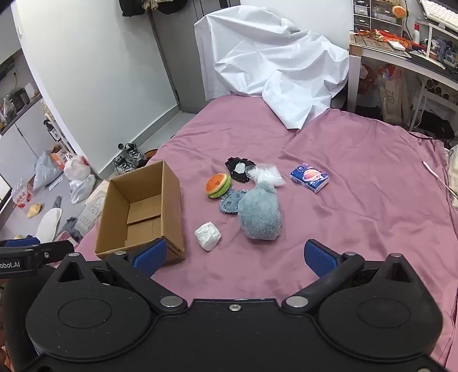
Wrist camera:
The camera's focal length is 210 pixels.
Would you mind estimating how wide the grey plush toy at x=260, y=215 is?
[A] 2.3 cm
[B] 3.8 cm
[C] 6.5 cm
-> [C]
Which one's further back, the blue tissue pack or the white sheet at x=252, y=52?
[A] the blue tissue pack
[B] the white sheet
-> [B]
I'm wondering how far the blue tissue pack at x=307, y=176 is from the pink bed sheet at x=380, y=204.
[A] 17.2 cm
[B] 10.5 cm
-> [A]
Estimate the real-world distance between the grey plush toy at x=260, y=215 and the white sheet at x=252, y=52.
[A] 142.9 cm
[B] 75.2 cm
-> [B]
